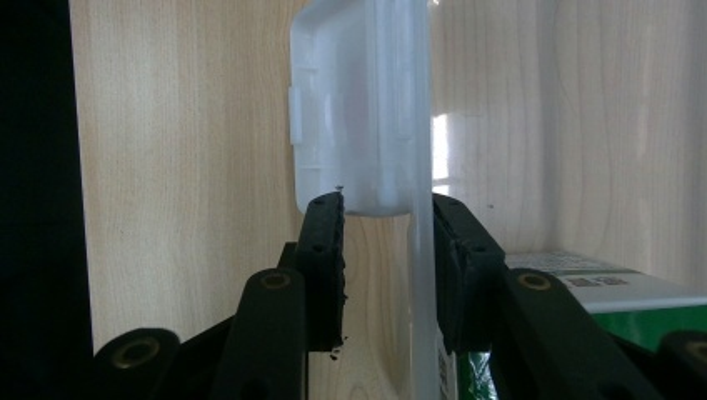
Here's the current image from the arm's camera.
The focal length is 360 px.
So how far is the spot at pixel (442, 142) from the point @ (422, 292) (inches)? -> 4.2 inches
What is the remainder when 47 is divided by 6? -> The remainder is 5.
Tell me if the spot at pixel (250, 104) is beyond 16 inches from the camera. Yes or no? -> No
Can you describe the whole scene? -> Two black gripper fingers reach in from the bottom of the view, on either side of the upright edge of a translucent white plastic object. A green and white box sits at the lower right, and the surface has a pale wood grain. The far left of the view is dark.
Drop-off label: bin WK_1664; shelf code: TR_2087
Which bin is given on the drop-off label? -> Bin WK_1664
Could you estimate how far the point @ (422, 292) is from the camera (inches)? -> 3.4 inches
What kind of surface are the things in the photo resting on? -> A light wood-grain surface
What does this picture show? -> A black two-fingered gripper is positioned around the edge of a translucent white plastic object, with a green and white box nearby.
